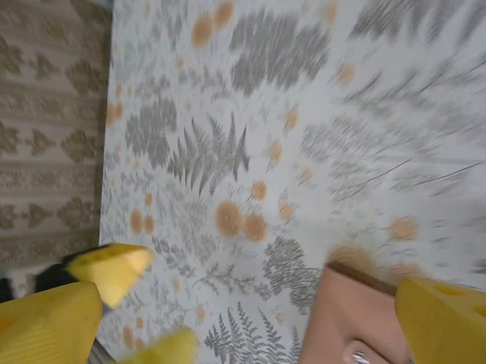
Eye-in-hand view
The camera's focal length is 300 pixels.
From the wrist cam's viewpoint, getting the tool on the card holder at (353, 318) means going down.
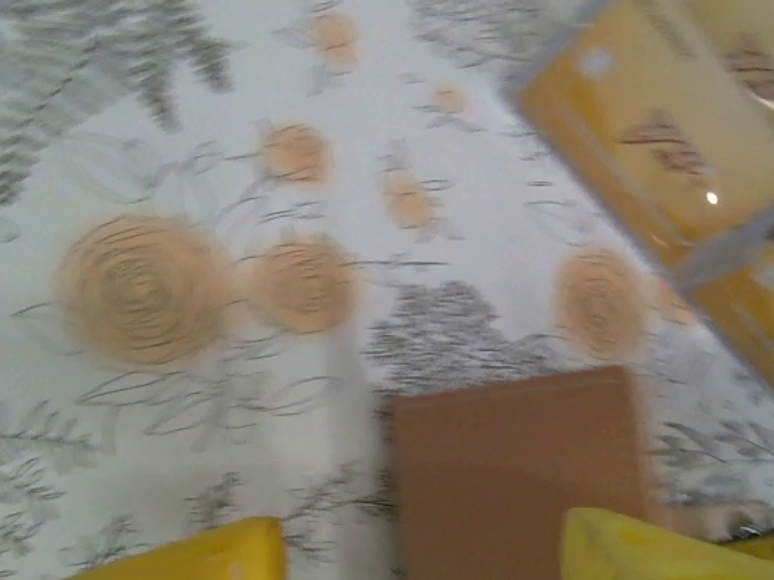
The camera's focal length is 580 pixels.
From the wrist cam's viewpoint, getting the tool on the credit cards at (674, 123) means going up.
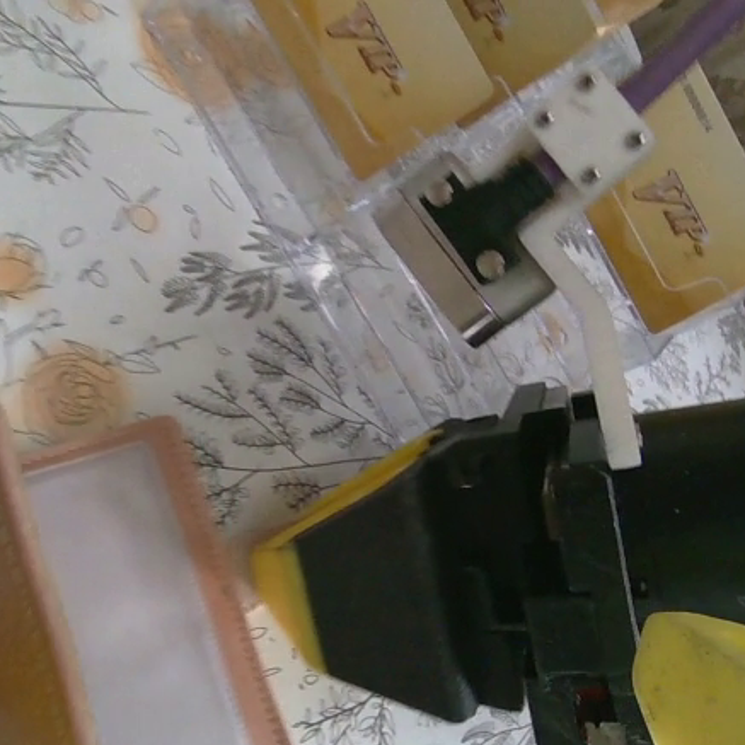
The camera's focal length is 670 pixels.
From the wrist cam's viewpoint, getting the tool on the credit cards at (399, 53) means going up.
